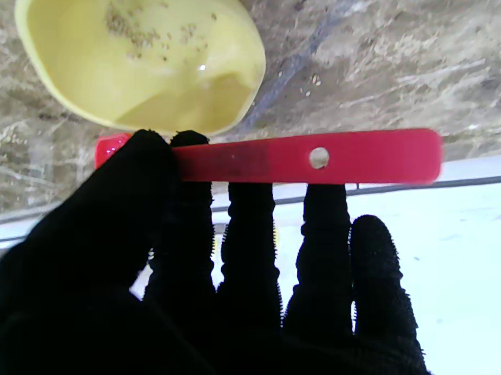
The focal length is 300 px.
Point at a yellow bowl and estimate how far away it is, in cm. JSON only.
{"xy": [145, 52], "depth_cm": 15.3}
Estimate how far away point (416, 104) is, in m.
0.23
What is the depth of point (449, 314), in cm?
22.4
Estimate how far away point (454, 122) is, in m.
0.25
